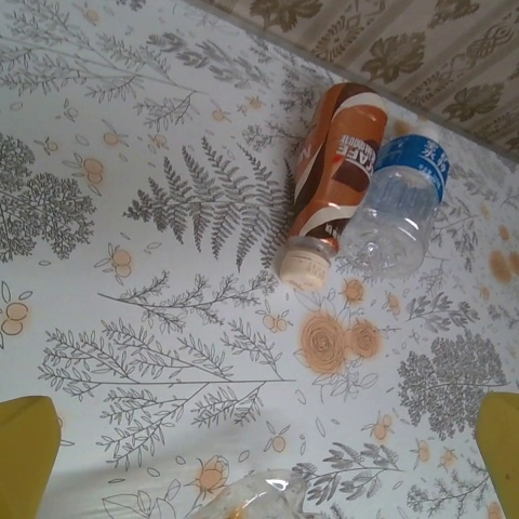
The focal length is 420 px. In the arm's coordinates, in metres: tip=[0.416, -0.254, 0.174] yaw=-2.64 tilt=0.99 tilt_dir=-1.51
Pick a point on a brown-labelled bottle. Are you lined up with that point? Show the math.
Brown-labelled bottle: pixel (337, 161)
Going straight down, the gripper lands at: (101, 430)
Offset right in the picture ≈ 0.124 m
Offset up in the picture ≈ 0.174 m
Picture right, in the arm's axes = (cos(yaw), sin(yaw)) = (cos(-2.64), sin(-2.64)) = (-0.877, -0.481)
Picture up, in the arm's axes = (-sin(yaw), cos(yaw)) = (0.481, -0.877)
Move = offset right × picture right + offset up × picture up = 0.124 × (-0.877, -0.481) + 0.174 × (0.481, -0.877) = (-0.025, -0.212) m
Target = tip + move = (0.416, -0.254) + (-0.025, -0.212) = (0.391, -0.466) m
Distance to move = √((-0.025)² + (-0.212)²) = 0.213 m
Lined up (within 0.02 m)? 0.213 ≥ 0.02, so no
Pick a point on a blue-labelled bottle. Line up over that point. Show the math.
Blue-labelled bottle: pixel (402, 200)
Going straight down, the gripper lands at: (101, 430)
Offset right in the picture ≈ 0.186 m
Offset up in the picture ≈ 0.160 m
Picture right, in the arm's axes = (cos(yaw), sin(yaw)) = (cos(-2.64), sin(-2.64)) = (-0.877, -0.481)
Picture up, in the arm's axes = (-sin(yaw), cos(yaw)) = (0.481, -0.877)
Move = offset right × picture right + offset up × picture up = 0.186 × (-0.877, -0.481) + 0.160 × (0.481, -0.877) = (-0.086, -0.230) m
Target = tip + move = (0.416, -0.254) + (-0.086, -0.230) = (0.330, -0.484) m
Distance to move = √((-0.086)² + (-0.230)²) = 0.246 m
Lined up to begin with (within 0.02 m)? 0.246 ≥ 0.02, so no
